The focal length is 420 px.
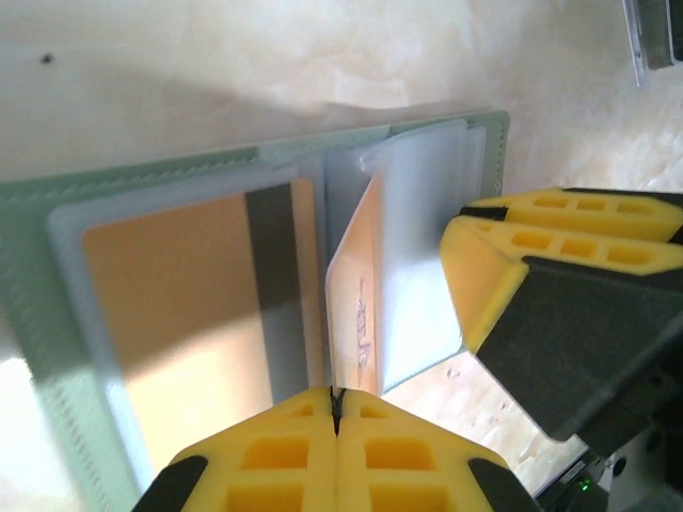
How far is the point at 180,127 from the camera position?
92mm

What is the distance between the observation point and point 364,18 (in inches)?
4.32

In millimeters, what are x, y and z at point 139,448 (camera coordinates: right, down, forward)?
(-49, 48, 105)

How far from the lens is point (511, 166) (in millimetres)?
173

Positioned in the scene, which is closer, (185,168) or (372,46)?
(185,168)

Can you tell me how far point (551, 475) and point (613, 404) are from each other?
34.2 cm

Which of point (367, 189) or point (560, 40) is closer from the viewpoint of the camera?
point (367, 189)

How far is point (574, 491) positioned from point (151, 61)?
0.491 m

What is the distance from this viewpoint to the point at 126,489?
107mm

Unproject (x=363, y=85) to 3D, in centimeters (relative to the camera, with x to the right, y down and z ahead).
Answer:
(0.8, -4.8, 11.7)

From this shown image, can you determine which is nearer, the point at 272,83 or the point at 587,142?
the point at 272,83

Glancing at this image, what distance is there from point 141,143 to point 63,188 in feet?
0.058

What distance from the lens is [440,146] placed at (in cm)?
13.6

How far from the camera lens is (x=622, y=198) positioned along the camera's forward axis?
13.2 cm

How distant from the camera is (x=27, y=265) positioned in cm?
8.0

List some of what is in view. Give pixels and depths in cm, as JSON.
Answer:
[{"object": "orange card", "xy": [354, 289], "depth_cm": 12.4}, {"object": "card holder", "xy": [32, 277], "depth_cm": 8.1}, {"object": "striped card", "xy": [183, 300], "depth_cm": 9.9}]

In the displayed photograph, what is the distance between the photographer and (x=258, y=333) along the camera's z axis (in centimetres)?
11.6

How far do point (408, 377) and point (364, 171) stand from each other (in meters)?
0.098
